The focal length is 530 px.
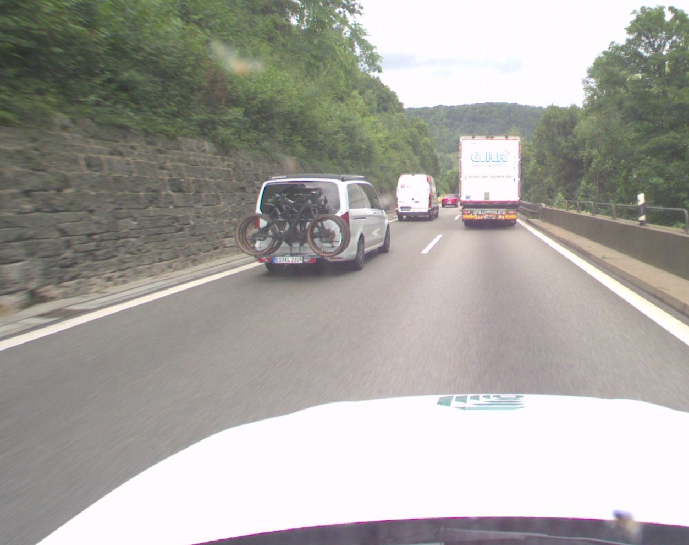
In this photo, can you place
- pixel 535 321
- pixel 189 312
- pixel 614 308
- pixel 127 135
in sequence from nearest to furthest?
pixel 535 321, pixel 614 308, pixel 189 312, pixel 127 135

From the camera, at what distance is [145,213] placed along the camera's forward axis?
11.2m

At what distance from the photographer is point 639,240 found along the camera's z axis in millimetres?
9780

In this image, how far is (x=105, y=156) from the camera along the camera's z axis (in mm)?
10515

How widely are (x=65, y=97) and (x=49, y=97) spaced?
1.13 feet

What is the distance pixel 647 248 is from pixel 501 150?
1191cm

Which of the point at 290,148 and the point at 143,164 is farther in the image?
the point at 290,148

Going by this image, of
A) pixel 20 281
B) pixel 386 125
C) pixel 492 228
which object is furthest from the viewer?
pixel 386 125

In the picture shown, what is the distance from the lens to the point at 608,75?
76.4 feet

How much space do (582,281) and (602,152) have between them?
1128 inches

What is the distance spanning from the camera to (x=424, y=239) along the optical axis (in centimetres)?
1768

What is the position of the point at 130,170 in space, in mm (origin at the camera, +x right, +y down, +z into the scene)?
(-3802, -1943, 11027)

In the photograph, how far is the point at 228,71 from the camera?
15.5 metres

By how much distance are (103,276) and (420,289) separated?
5.03 meters

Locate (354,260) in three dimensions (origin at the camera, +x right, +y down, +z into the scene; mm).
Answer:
(279, -245, 10466)

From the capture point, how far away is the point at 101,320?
7.71m

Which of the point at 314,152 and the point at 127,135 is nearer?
the point at 127,135

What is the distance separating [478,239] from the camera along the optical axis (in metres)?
17.1

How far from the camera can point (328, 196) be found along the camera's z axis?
30.5 ft

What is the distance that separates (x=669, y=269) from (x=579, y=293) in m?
2.11

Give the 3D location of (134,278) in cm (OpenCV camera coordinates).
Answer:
(-343, 3, 1049)

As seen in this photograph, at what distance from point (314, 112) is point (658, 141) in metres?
14.7

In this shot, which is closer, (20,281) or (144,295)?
(20,281)
